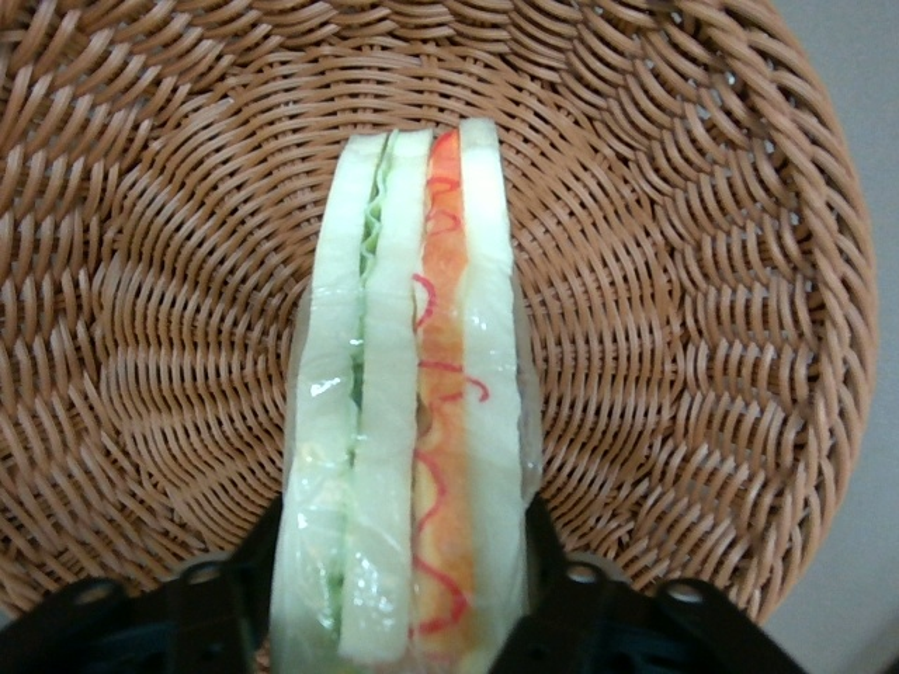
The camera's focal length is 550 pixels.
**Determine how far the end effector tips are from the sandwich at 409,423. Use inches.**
2.3 inches.

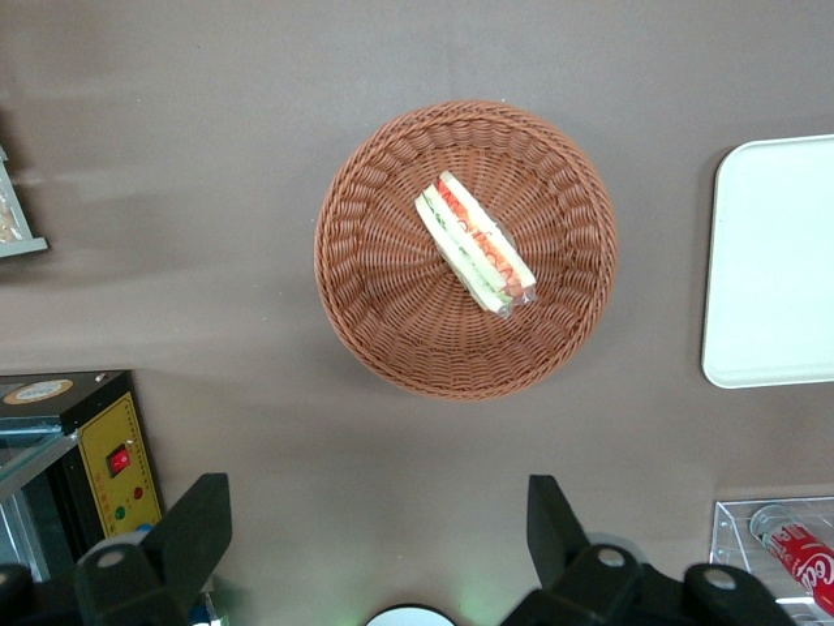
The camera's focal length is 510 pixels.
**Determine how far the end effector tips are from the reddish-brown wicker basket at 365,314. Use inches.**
15.3 inches.

